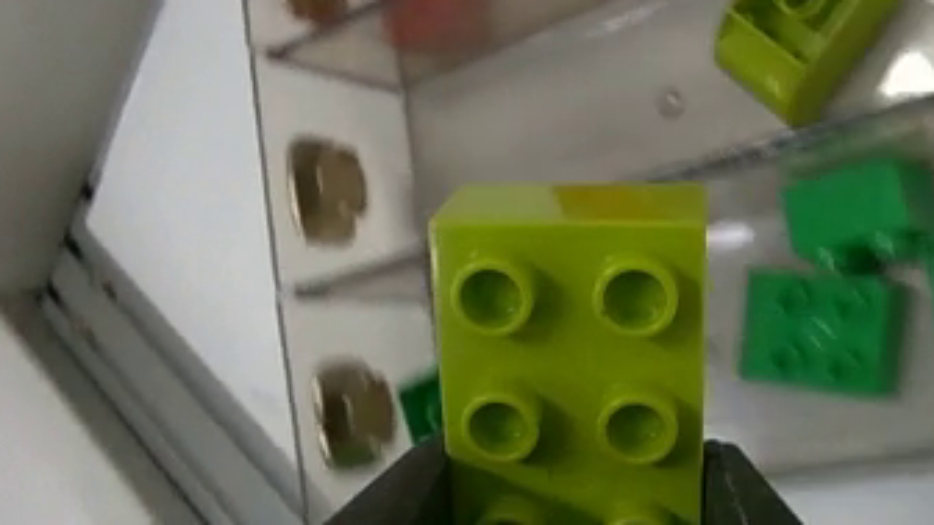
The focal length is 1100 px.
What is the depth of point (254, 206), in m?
0.451
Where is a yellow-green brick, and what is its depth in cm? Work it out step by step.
Position in the image: (571, 420)
Opposite edges: (443, 436), (701, 436)
Apparent size = 701 − 443 = 258 px
Real size ≈ 3.1 cm
Depth = focal length × real size / apparent size = 1100 × 3.1 / 258 = 13.2 cm
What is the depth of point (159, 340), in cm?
49.4
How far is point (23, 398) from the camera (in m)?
0.533
